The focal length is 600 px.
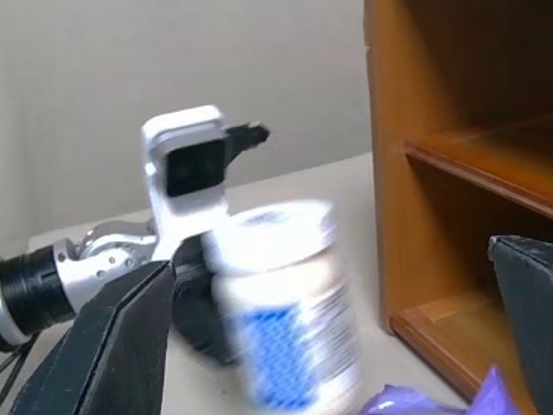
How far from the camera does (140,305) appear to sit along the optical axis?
0.288ft

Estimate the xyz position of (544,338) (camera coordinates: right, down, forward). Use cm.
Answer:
(3.9, 1.9, 8.6)

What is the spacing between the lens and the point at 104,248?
0.343m

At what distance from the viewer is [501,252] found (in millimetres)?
104

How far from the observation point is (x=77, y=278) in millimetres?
338

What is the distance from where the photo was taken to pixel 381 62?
0.327 meters

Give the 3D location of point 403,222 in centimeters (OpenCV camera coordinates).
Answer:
(7.7, 1.0, 36.4)

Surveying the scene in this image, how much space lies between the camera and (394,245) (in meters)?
0.366

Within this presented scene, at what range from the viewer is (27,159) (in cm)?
72.7

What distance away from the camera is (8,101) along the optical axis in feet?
2.272

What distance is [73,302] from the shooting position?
0.340 m

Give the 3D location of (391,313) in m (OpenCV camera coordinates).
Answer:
(0.074, 0.069, 0.385)
